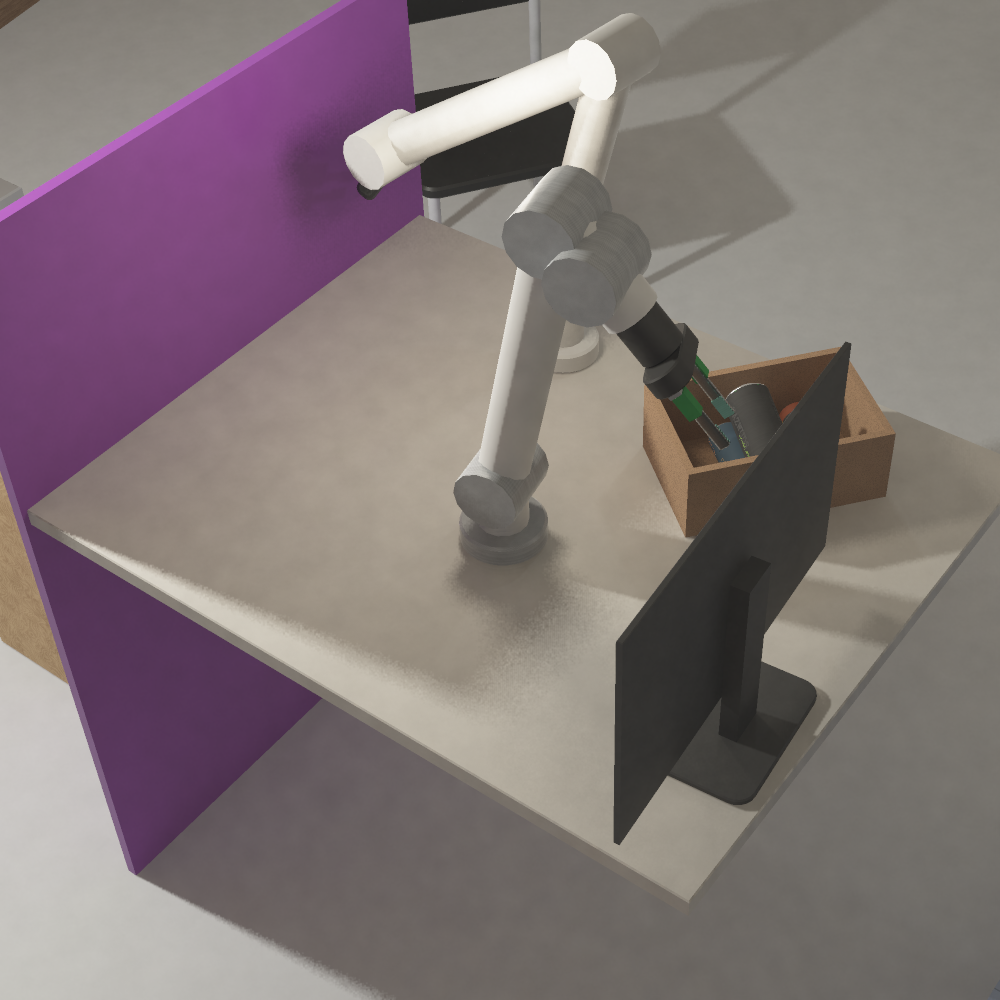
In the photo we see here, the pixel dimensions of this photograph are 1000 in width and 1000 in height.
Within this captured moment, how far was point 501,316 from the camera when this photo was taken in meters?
2.814

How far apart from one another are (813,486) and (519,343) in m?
0.404

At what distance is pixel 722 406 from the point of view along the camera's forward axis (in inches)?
84.22

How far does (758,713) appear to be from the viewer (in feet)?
7.173

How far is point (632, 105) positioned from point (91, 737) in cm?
282.4

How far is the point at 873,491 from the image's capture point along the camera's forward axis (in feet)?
8.079

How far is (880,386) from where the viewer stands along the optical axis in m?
4.055

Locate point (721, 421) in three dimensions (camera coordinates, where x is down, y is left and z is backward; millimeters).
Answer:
(-116, -327, -2563)

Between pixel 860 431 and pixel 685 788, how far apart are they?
0.654 m

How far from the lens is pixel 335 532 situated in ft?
8.090

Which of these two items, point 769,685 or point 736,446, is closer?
point 769,685

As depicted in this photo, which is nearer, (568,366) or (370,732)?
(568,366)

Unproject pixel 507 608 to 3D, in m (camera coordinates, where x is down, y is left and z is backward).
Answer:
(0.147, -0.010, -2.347)

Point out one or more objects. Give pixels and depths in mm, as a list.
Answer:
- monitor (716, 625): 1994 mm

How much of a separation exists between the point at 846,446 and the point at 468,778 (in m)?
0.703

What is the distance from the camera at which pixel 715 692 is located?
6.857 ft

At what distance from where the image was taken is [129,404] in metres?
2.612

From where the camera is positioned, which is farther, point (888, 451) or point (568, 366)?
point (568, 366)
